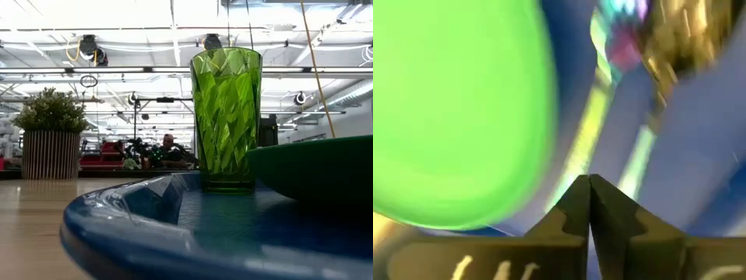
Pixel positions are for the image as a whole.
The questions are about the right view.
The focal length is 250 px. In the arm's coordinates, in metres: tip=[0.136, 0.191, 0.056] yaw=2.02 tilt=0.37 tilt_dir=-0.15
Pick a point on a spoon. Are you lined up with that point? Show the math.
Spoon: pixel (678, 39)
Going straight down, the gripper lands at: (600, 113)
Gap right in the picture ≈ 0.033 m
Gap up in the picture ≈ 0.046 m
Picture right, in the arm's axes = (cos(yaw), sin(yaw)) = (cos(2.02), sin(2.02)) = (-0.434, 0.901)
Picture up, in the arm's axes = (-sin(yaw), cos(yaw)) = (-0.901, -0.434)
Move = gap right × picture right + gap up × picture up = 0.033 × (-0.434, 0.901) + 0.046 × (-0.901, -0.434) = (-0.056, 0.010) m
New position = tip + move = (0.136, 0.191) + (-0.056, 0.010) = (0.080, 0.201) m
Distance to move = √((-0.056)² + 0.010²) = 0.057 m
Lined up (within 0.02 m)? 0.057 ≥ 0.02, so no
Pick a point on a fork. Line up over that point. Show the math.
Fork: pixel (583, 140)
Going straight down, the gripper lands at: (600, 113)
Gap right in the picture ≈ -0.009 m
Gap up in the picture ≈ -0.021 m
Picture right, in the arm's axes = (cos(yaw), sin(yaw)) = (cos(2.02), sin(2.02)) = (-0.434, 0.901)
Picture up, in the arm's axes = (-sin(yaw), cos(yaw)) = (-0.901, -0.434)
Move = gap right × picture right + gap up × picture up = -0.009 × (-0.434, 0.901) + (-0.021) × (-0.901, -0.434) = (0.023, 0.001) m
New position = tip + move = (0.136, 0.191) + (0.023, 0.001) = (0.159, 0.192) m
Distance to move = √(0.023² + 0.001²) = 0.023 m
Lined up to begin with (within 0.02 m)? 0.023 ≥ 0.02, so no
